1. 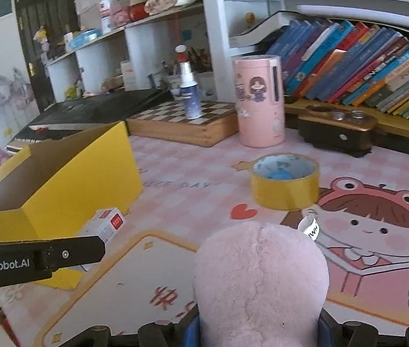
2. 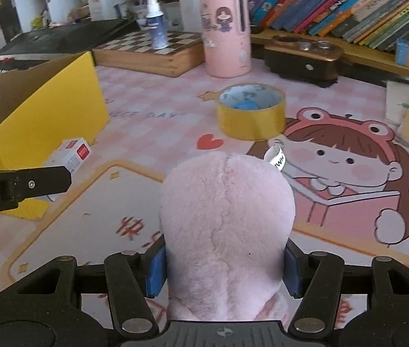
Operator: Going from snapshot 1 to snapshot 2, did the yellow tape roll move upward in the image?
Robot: Yes.
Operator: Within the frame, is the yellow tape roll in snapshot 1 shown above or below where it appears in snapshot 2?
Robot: Below.
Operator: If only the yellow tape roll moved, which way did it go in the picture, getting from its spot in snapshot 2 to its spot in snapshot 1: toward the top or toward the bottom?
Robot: Toward the bottom.
